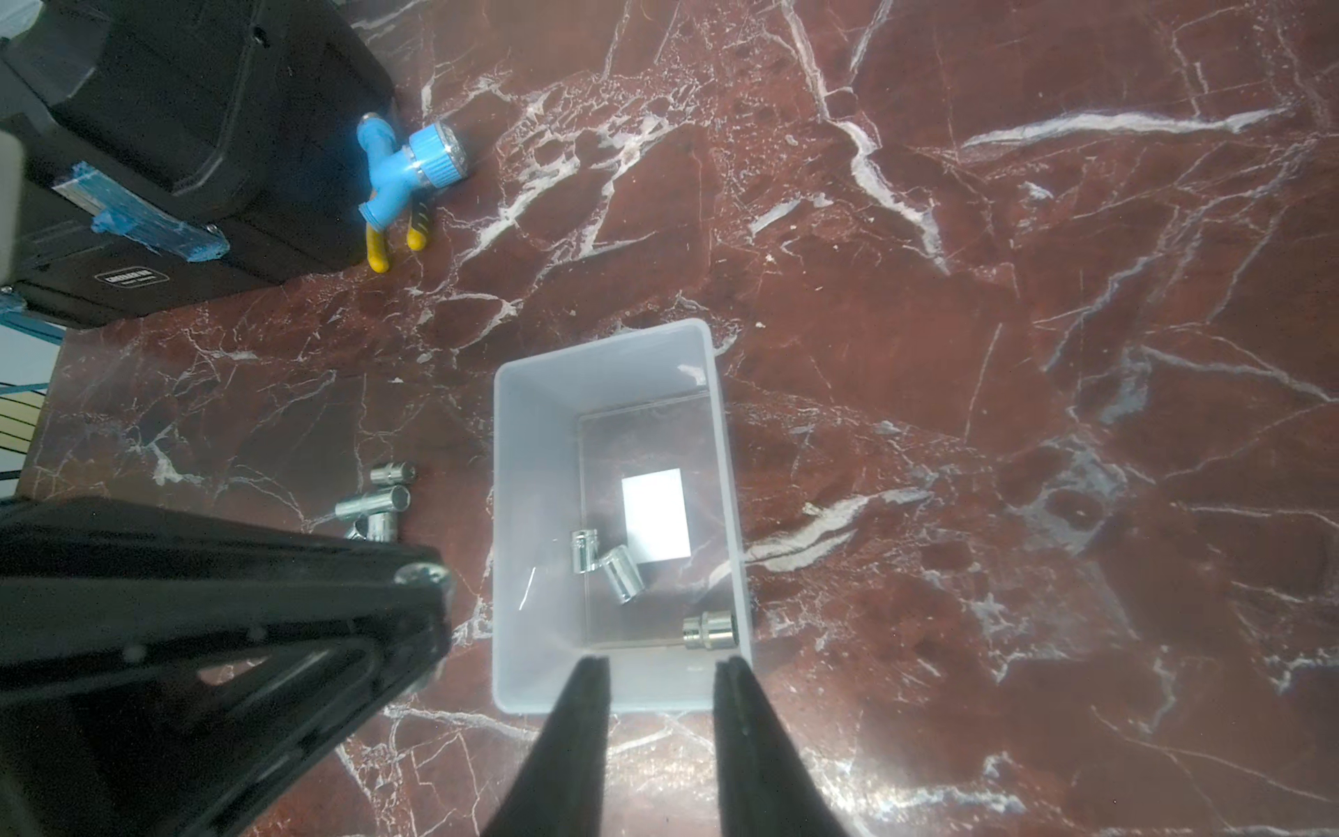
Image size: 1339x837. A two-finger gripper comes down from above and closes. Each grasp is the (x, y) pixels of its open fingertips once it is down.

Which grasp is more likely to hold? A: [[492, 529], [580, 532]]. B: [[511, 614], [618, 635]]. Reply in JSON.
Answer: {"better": "A", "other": "off_balance"}

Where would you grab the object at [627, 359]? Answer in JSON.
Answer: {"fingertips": [[487, 531], [583, 459]]}

